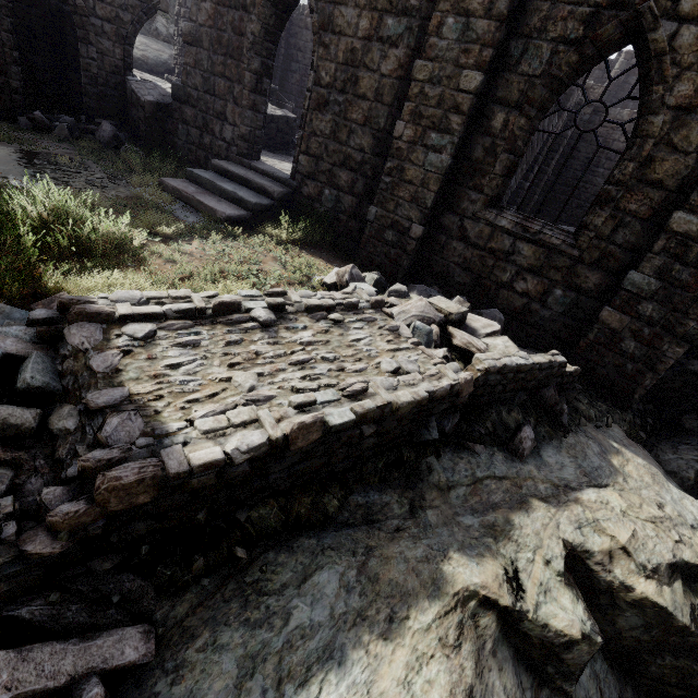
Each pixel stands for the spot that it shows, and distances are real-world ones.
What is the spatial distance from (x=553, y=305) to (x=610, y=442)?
8.73 ft

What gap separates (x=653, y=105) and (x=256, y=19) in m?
8.44

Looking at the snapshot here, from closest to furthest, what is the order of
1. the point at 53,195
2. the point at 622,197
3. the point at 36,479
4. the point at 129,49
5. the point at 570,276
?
the point at 36,479 < the point at 53,195 < the point at 622,197 < the point at 570,276 < the point at 129,49

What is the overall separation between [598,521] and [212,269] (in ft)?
20.2

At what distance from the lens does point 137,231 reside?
20.6 feet

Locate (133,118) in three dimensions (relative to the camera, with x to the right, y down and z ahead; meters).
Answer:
(-6.78, -7.27, 10.99)

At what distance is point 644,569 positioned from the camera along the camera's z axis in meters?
3.67

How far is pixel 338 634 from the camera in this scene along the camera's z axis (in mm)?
2318

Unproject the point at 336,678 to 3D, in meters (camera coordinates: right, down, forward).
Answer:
(-0.08, 1.99, 2.11)

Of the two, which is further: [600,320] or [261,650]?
[600,320]

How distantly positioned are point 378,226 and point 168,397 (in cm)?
641

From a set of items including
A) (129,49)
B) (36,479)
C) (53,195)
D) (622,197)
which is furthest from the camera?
(129,49)

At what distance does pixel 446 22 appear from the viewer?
6043 millimetres

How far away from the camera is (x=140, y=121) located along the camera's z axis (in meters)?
10.7

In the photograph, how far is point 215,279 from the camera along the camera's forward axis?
554cm

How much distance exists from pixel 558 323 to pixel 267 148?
1242cm

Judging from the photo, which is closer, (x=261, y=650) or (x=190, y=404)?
(x=261, y=650)

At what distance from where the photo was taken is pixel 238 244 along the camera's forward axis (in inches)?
284

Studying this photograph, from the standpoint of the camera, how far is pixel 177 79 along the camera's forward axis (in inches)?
599

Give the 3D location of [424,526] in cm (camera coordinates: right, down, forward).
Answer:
(72, 168, 330)

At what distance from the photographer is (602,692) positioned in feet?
10.9

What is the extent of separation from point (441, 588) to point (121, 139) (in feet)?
45.7

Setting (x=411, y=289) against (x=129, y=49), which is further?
(x=129, y=49)
